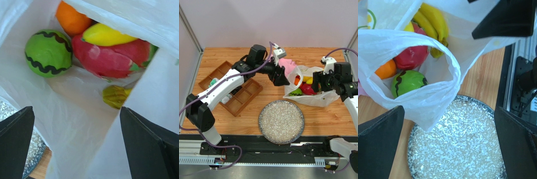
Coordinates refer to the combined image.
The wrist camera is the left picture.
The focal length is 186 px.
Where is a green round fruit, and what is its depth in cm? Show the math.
Location: (48, 52)
Endpoints: (43, 29), (54, 76)
Size in the image = √((54 - 43)² + (76 - 29)²) = 48 px
True size ≈ 7.9 cm
Depth = focal length · true size / size in the image = 186 · 7.9 / 48 = 30.6 cm
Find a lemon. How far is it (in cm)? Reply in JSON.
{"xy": [105, 35], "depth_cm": 24.2}
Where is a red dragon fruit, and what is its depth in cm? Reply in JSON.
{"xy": [112, 56], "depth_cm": 27.2}
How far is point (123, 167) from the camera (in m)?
0.17
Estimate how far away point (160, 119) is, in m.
0.19
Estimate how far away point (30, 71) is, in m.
0.32
